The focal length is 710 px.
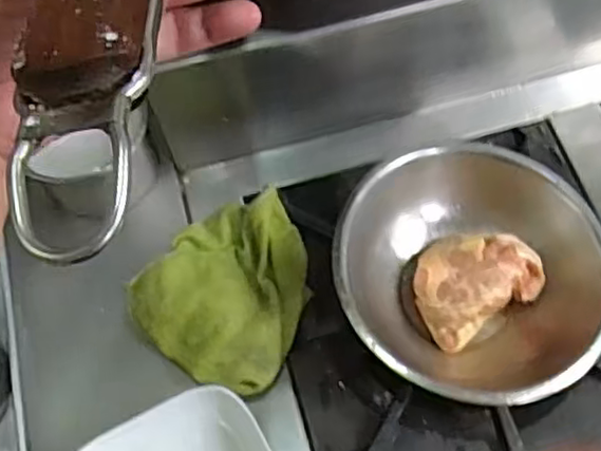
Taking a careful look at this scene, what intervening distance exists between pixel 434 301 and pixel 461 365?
6.1cm

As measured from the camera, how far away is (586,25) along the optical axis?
0.717 meters

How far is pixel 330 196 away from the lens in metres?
0.696

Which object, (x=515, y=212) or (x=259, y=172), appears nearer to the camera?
(x=515, y=212)

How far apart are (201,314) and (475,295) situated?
0.717 feet

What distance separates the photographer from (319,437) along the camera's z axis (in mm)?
560

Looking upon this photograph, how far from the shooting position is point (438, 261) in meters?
0.584

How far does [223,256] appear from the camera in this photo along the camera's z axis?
0.620 m

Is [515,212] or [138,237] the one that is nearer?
[515,212]

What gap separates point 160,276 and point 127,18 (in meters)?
0.437

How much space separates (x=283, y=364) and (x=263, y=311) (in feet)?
0.154

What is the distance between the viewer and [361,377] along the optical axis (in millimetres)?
603

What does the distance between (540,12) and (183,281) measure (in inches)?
17.80

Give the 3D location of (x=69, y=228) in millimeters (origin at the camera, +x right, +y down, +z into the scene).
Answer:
(-203, 3, 629)

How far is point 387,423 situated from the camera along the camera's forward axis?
1.808 feet

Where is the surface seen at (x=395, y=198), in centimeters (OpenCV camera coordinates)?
(7.5, -2.2, 56.3)

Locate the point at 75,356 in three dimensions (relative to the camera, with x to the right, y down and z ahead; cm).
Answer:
(-19.6, 11.4, 62.2)

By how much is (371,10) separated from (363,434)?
0.342m

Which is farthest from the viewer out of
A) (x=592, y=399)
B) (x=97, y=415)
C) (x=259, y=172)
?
(x=259, y=172)

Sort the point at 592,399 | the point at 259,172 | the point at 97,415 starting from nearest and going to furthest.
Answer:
the point at 592,399, the point at 97,415, the point at 259,172

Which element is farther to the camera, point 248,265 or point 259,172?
point 259,172

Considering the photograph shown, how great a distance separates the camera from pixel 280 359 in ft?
1.870

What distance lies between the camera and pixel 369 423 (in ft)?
1.869
